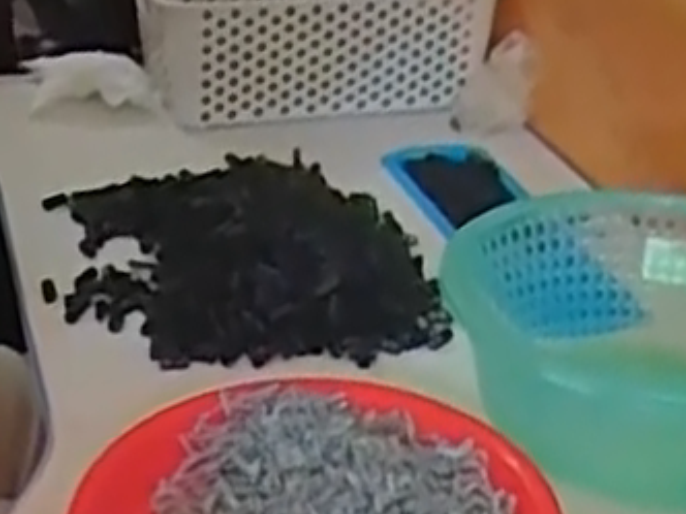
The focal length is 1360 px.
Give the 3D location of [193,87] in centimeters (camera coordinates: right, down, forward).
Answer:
(-12.2, -13.8, 111.1)

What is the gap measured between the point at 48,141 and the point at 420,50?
32.5 centimetres

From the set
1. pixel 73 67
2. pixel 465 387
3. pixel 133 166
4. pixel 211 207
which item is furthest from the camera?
pixel 73 67

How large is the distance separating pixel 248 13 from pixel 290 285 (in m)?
0.303

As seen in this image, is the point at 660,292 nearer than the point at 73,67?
Yes

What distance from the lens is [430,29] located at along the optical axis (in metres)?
1.117

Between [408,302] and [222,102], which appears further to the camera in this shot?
[222,102]

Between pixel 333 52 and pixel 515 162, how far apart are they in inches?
7.29

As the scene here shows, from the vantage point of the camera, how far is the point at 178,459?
28.18 inches

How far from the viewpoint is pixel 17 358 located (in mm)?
1071

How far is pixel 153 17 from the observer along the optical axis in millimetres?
1091

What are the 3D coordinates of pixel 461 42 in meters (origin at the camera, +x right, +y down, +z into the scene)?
(0.099, -0.179, 1.131)

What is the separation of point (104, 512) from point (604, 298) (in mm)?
340

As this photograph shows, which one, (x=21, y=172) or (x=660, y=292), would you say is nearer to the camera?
(x=660, y=292)

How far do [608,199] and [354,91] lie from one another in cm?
36.3

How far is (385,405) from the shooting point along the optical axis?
73.8 cm

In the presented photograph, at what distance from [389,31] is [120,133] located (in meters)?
0.244

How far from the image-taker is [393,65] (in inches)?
44.33

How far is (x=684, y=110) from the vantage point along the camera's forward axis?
1110 millimetres

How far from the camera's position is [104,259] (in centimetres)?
93.0

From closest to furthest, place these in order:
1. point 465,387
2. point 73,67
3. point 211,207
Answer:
point 465,387 < point 211,207 < point 73,67

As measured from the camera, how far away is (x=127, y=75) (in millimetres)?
1172

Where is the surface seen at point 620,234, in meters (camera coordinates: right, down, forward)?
(0.171, -0.014, 0.835)
